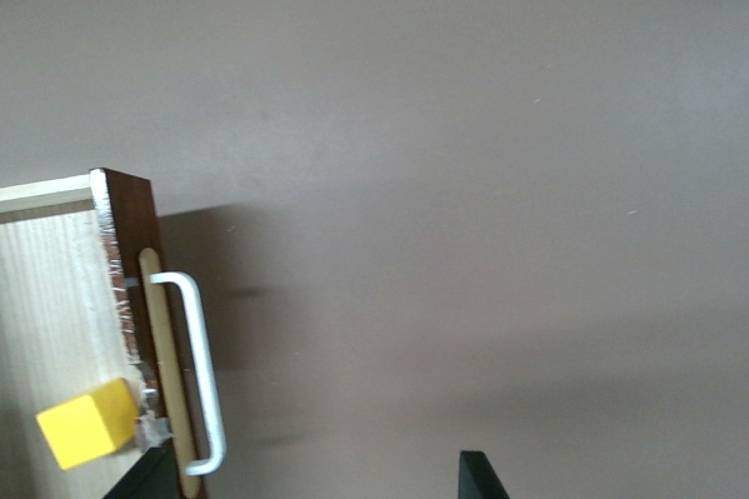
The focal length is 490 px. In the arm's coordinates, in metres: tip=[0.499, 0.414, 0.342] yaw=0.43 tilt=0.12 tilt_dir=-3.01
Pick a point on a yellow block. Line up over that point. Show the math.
Yellow block: pixel (90, 425)
Going straight down, the gripper lands at: (379, 316)
Error right in the image ~ -0.215 m
Error up in the image ~ -0.063 m
Image right, in the arm's axes = (cos(yaw), sin(yaw)) = (cos(0.43), sin(0.43)) = (0.909, 0.417)
Image up, in the arm's axes = (-sin(yaw), cos(yaw)) = (-0.417, 0.909)
Move = error right * image right + error up * image up = -0.215 * (0.909, 0.417) + (-0.063) * (-0.417, 0.909) = (-0.169, -0.147) m
New position = tip + move = (0.499, 0.414) + (-0.169, -0.147) = (0.330, 0.267) m
Distance to move = sqrt((-0.169)**2 + (-0.147)**2) = 0.224 m
Lined up before moving (within 0.02 m)? 0.224 >= 0.02, so no
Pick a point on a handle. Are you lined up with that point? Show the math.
Handle: pixel (193, 307)
Going straight down, the gripper lands at: (379, 316)
Error right in the image ~ -0.137 m
Error up in the image ~ 0.028 m
Image right, in the arm's axes = (cos(yaw), sin(yaw)) = (cos(0.43), sin(0.43)) = (0.909, 0.417)
Image up, in the arm's axes = (-sin(yaw), cos(yaw)) = (-0.417, 0.909)
Move = error right * image right + error up * image up = -0.137 * (0.909, 0.417) + 0.028 * (-0.417, 0.909) = (-0.136, -0.032) m
New position = tip + move = (0.499, 0.414) + (-0.136, -0.032) = (0.363, 0.382) m
Distance to move = sqrt((-0.136)**2 + (-0.032)**2) = 0.140 m
Lined up (within 0.02 m)? 0.140 >= 0.02, so no
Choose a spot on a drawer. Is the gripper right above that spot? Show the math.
Drawer: pixel (51, 290)
Going straight down, the gripper lands at: (379, 316)
Error right in the image ~ -0.273 m
Error up in the image ~ 0.038 m
Image right, in the arm's axes = (cos(yaw), sin(yaw)) = (cos(0.43), sin(0.43)) = (0.909, 0.417)
Image up, in the arm's axes = (-sin(yaw), cos(yaw)) = (-0.417, 0.909)
Move = error right * image right + error up * image up = -0.273 * (0.909, 0.417) + 0.038 * (-0.417, 0.909) = (-0.264, -0.079) m
New position = tip + move = (0.499, 0.414) + (-0.264, -0.079) = (0.235, 0.335) m
Distance to move = sqrt((-0.264)**2 + (-0.079)**2) = 0.276 m
Lined up (within 0.02 m)? 0.276 >= 0.02, so no
